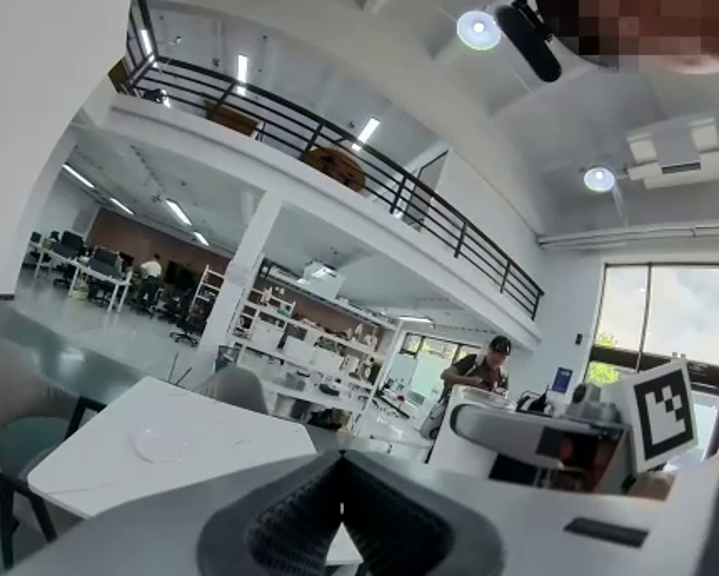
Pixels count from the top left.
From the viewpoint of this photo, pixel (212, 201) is 3.95 m away.
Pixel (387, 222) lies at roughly 3.09 m from the camera.
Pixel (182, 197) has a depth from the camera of 4.18 m.
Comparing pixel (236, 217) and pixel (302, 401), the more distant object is pixel (236, 217).
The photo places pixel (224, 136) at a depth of 2.40 m.
